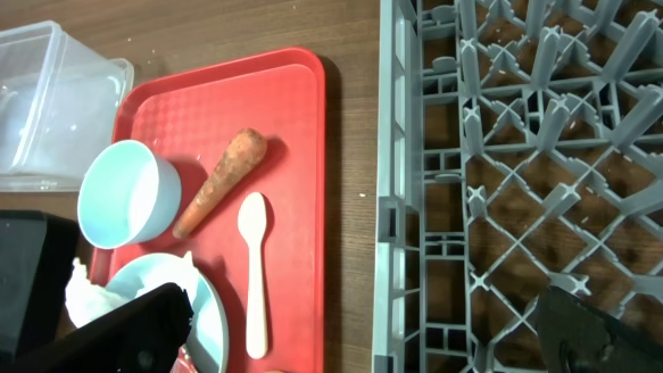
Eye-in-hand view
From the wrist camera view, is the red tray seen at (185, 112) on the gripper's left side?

yes

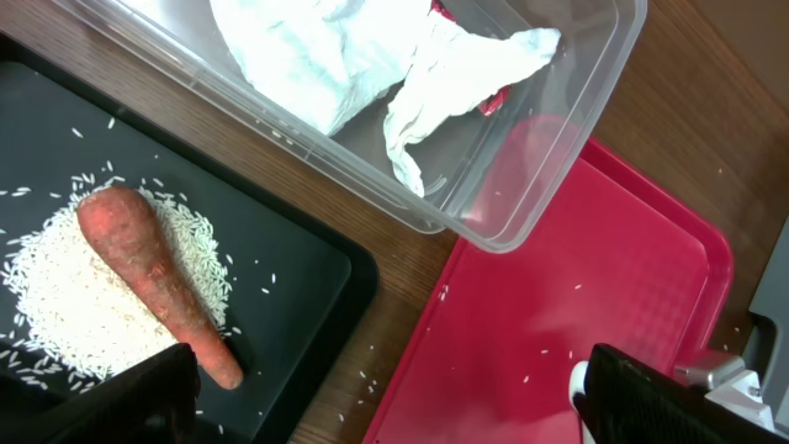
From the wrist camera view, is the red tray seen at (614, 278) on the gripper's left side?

no

